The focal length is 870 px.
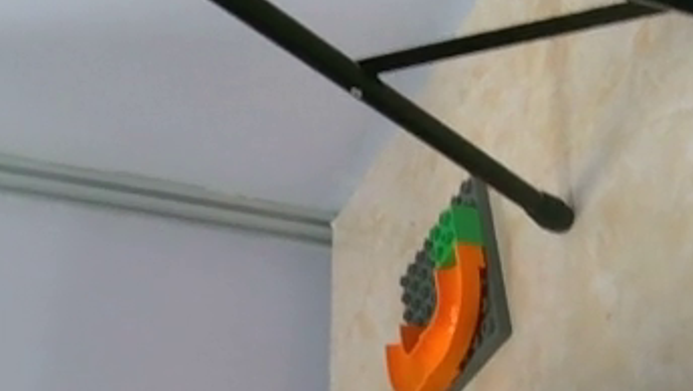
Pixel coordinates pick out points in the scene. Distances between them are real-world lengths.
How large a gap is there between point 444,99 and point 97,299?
418 mm

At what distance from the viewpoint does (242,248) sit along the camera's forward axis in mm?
967

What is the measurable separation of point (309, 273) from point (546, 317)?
517 millimetres

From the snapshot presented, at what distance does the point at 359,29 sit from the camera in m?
0.748

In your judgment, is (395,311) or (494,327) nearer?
(494,327)

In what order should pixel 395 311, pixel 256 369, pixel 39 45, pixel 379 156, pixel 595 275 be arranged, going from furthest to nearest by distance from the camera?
pixel 256 369 > pixel 379 156 > pixel 39 45 > pixel 395 311 > pixel 595 275

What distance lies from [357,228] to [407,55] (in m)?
0.479

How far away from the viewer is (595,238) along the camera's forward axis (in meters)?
0.453

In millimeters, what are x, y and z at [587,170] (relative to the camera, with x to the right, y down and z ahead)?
(128, -12, 474)

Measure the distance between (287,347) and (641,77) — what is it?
56.5 cm

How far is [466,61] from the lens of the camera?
2.212 ft

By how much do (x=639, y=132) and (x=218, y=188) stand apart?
0.588 metres

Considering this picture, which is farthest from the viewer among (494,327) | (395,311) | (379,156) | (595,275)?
(379,156)

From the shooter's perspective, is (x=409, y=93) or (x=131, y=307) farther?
(x=131, y=307)

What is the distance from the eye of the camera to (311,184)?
941 mm

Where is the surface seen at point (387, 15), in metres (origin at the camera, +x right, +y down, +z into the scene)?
(0.033, -0.144, 0.736)

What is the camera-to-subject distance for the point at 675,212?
1.290 ft

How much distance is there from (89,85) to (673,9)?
2.176 ft

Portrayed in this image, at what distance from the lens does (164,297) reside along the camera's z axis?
0.909 m

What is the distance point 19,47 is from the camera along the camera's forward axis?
2.543 ft

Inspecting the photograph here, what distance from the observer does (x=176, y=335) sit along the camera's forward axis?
2.917ft

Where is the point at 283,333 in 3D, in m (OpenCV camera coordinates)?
(-0.068, 0.150, 0.929)
